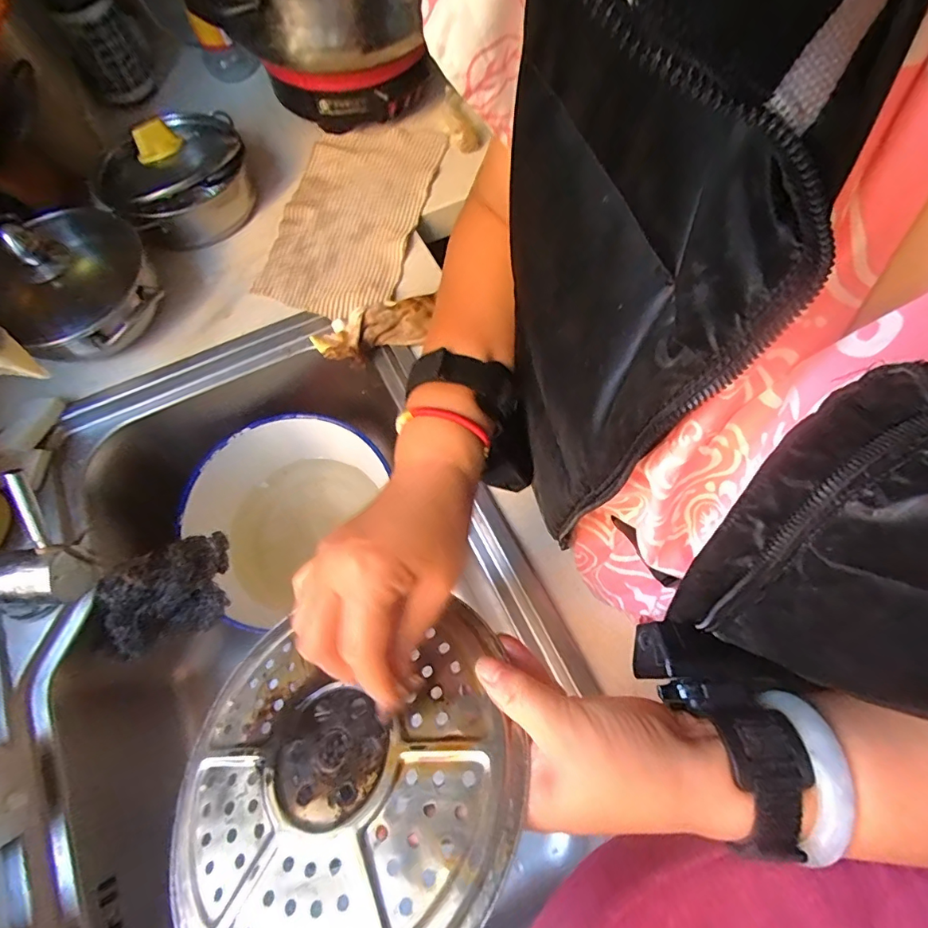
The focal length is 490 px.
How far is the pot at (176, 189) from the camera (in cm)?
56.2
